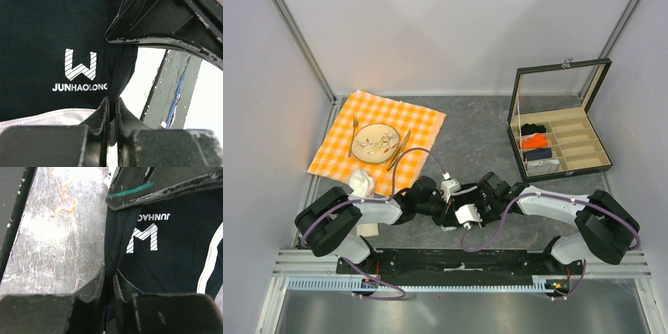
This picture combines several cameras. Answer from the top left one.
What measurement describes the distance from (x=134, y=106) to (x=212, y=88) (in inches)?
10.61

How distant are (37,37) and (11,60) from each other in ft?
0.089

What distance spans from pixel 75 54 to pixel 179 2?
9.5cm

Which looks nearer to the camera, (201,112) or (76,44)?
(76,44)

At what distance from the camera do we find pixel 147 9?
11.4 cm

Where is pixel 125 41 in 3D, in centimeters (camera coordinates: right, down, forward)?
(1.3, -3.9, 13.5)

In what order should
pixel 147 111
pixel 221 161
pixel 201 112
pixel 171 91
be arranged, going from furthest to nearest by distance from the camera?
pixel 201 112 → pixel 171 91 → pixel 147 111 → pixel 221 161

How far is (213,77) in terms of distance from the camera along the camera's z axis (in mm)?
359

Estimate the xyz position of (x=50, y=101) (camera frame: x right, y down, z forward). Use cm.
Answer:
(-5.3, 1.5, 12.7)

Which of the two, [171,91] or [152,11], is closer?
[152,11]

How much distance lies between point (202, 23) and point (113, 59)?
0.087 m

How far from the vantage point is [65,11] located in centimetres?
13.3

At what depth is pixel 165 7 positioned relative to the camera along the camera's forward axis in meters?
0.102

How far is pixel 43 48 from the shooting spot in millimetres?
122

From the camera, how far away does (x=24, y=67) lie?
0.116 m

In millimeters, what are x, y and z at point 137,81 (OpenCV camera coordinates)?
(36, -2, 202)

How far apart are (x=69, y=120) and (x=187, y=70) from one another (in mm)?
243

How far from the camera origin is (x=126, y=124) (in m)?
0.079

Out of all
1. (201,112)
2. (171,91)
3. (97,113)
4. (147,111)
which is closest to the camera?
(97,113)

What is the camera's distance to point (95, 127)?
0.074 m

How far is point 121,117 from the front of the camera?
0.090 metres

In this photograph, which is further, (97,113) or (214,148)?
(97,113)

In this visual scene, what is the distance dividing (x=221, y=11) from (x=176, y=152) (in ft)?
0.249
